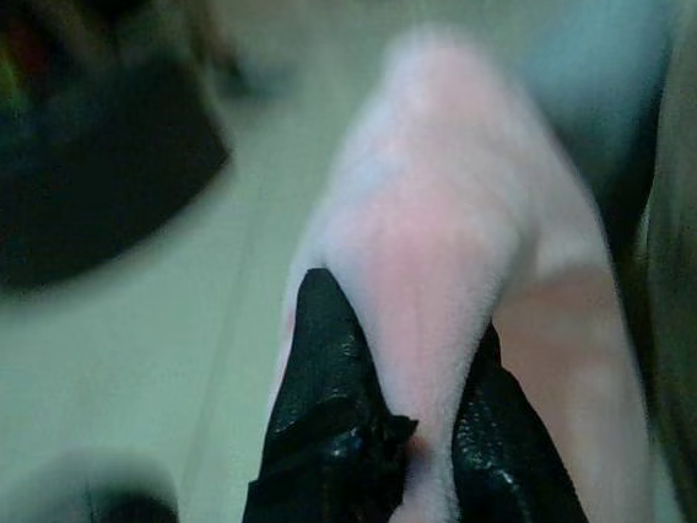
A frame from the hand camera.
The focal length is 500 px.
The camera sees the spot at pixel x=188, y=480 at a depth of 702 mm.
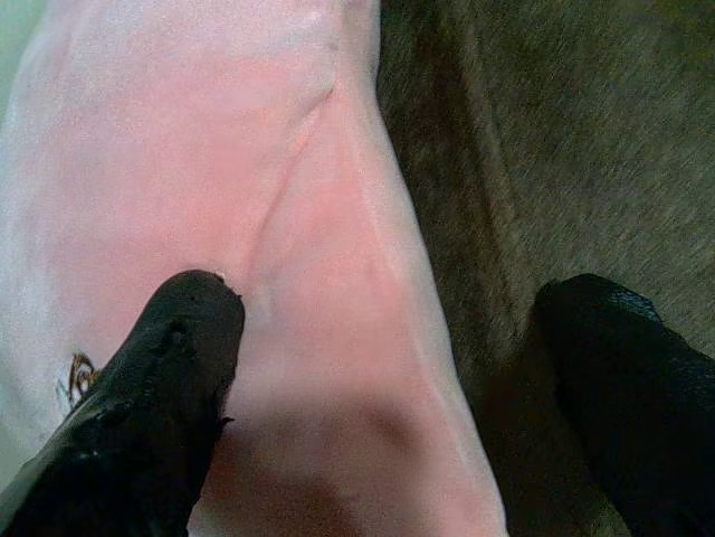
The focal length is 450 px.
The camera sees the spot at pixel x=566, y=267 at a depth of 98 mm.
